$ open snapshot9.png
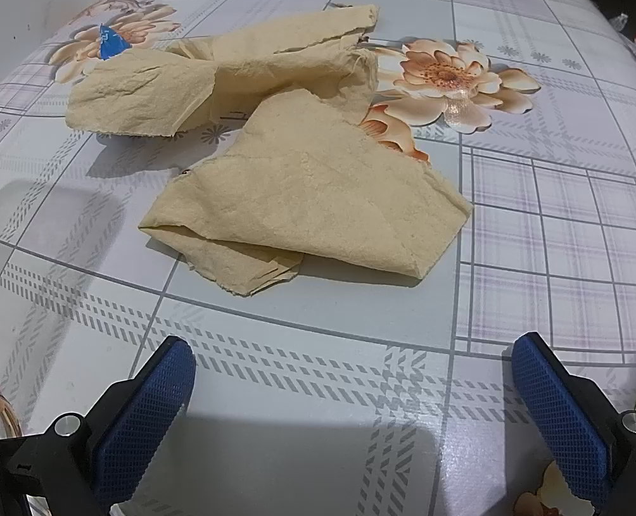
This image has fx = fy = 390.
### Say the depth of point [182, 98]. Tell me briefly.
Looks like 14.3 cm.

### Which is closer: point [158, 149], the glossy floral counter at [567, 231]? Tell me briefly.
The glossy floral counter at [567, 231], by the look of it.

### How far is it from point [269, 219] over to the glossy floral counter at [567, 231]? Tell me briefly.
approx 11.4 cm

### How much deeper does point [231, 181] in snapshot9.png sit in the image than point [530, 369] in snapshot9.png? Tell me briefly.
My estimate is 3.0 cm.

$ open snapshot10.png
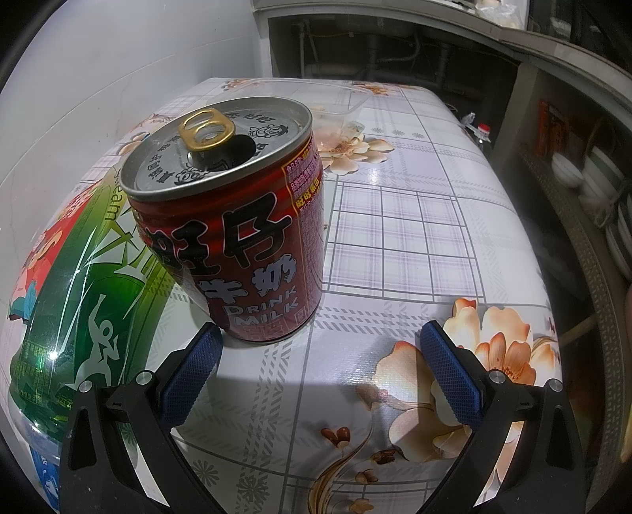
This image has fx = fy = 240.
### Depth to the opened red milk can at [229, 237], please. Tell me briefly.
Approximately 5.3 cm.

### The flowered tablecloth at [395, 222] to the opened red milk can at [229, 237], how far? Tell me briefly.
Just about 12.8 cm.

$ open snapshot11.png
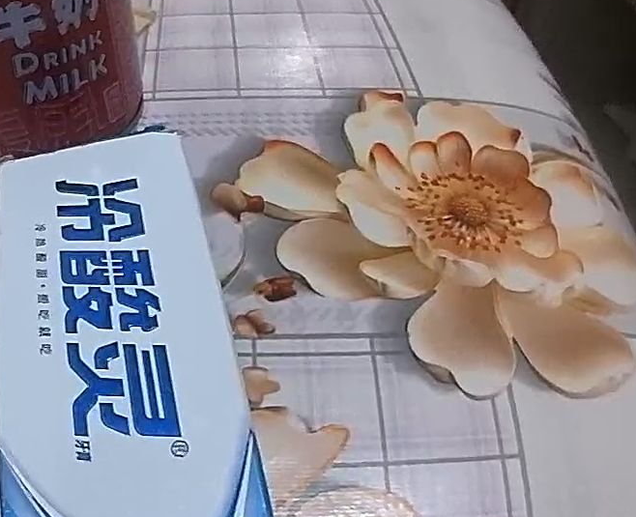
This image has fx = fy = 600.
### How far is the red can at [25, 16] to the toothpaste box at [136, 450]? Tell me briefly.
The distance is about 11.2 cm.

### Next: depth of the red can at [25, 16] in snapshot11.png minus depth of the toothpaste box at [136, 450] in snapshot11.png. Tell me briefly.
The red can at [25, 16] in snapshot11.png is farther by 4.1 cm.

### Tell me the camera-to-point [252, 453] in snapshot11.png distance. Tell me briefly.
Close to 9.4 cm.

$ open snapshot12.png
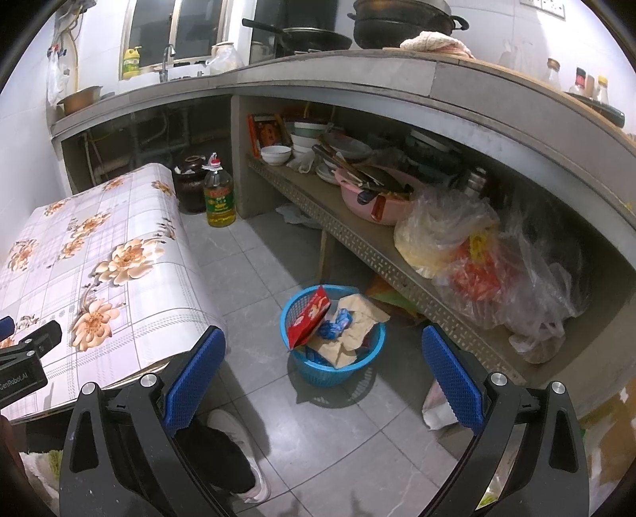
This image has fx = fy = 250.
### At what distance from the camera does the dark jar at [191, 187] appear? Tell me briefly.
I'd estimate 113.3 cm.

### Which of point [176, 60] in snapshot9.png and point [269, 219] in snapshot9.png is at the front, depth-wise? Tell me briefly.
Point [269, 219] in snapshot9.png, by the look of it.

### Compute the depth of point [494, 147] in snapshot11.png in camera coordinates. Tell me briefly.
Depth: 19.8 cm.

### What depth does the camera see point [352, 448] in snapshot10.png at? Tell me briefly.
Close to 8.2 cm.

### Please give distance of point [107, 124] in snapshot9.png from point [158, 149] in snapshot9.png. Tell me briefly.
My estimate is 3.5 cm.

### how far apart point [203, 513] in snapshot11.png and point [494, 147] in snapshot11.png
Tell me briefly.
I get 15.9 cm.

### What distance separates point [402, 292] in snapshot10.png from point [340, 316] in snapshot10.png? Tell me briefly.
Close to 3.7 cm.

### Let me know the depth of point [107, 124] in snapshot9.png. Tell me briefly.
It's roughly 14.2 cm from the lens.

